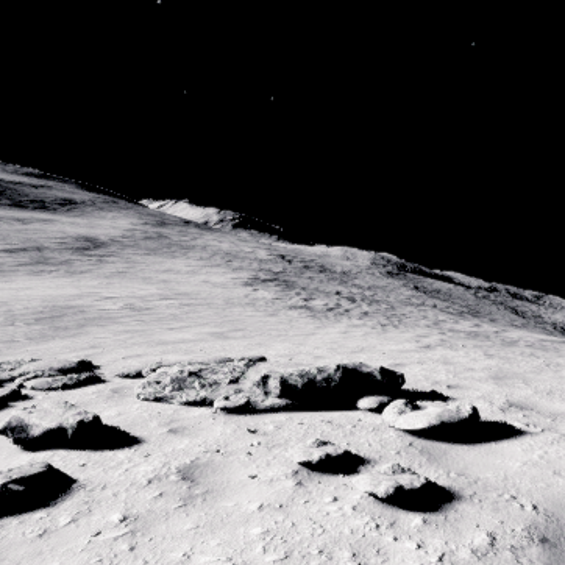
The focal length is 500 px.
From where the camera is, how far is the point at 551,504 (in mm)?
3305

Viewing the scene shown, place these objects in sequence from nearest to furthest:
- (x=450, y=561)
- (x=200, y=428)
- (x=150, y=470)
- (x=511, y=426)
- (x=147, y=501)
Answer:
(x=450, y=561)
(x=147, y=501)
(x=150, y=470)
(x=511, y=426)
(x=200, y=428)

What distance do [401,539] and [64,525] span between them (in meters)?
2.35

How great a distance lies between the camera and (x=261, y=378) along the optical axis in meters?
6.59

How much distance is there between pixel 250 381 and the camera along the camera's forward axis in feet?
23.0

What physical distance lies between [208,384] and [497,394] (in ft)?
13.5

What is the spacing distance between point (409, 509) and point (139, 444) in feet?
9.91

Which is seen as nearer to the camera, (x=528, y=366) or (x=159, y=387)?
(x=159, y=387)

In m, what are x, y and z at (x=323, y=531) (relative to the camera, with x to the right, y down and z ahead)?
(0.28, 1.64, 3.14)

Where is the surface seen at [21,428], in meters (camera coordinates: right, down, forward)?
(-2.75, 1.58, 5.42)

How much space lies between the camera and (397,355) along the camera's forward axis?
11.4 meters

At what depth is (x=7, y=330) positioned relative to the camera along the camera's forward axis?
654 inches

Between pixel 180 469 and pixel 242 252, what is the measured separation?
71185 millimetres

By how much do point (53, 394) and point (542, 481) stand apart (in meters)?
7.13

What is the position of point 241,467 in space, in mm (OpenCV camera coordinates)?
(-359, 1678, 4394)

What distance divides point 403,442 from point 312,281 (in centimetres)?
5005

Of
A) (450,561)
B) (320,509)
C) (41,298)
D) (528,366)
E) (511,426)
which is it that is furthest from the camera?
(41,298)

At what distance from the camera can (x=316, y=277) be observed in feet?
200

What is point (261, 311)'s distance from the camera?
82.2ft

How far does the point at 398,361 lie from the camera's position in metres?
10.3

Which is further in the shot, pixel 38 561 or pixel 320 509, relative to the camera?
pixel 320 509

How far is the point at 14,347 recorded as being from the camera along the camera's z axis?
1343 cm

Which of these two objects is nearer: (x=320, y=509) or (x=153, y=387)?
(x=320, y=509)
